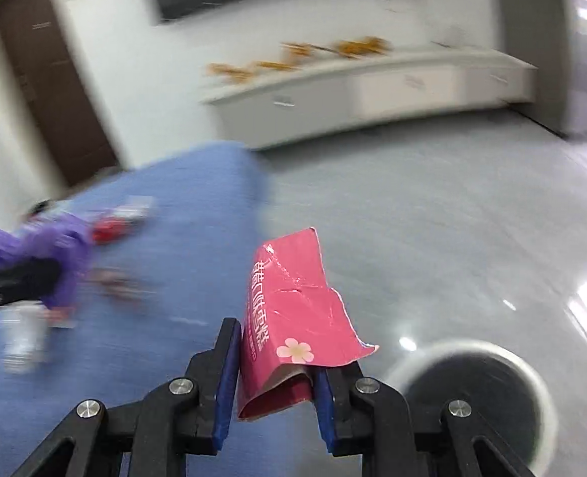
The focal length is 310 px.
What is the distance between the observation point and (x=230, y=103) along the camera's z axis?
118.4cm

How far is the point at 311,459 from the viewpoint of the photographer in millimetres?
477

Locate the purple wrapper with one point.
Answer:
(20, 251)

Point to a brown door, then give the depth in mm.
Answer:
[46, 76], 1512 mm

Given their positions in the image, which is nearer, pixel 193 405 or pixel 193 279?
pixel 193 405

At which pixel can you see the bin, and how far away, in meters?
[502,397], 0.330 meters

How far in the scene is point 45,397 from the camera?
0.561ft

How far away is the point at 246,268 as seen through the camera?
0.835 ft

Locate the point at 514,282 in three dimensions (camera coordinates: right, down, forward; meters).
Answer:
(0.601, 0.111, 0.674)

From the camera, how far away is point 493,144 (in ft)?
4.085

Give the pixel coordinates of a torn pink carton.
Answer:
[292, 316]

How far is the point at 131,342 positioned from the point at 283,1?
1.544 metres

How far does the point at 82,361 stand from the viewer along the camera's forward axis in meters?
0.197

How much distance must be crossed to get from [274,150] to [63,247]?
60.34 inches

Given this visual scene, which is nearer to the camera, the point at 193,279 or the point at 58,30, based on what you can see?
the point at 193,279

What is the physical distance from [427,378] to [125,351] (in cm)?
36.2

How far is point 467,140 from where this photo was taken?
131.0 cm

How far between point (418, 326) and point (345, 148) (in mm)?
1000

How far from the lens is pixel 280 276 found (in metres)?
0.110

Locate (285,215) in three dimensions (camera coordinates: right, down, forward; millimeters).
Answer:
(-28, -83, 1102)

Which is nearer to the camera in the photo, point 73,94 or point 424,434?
point 424,434
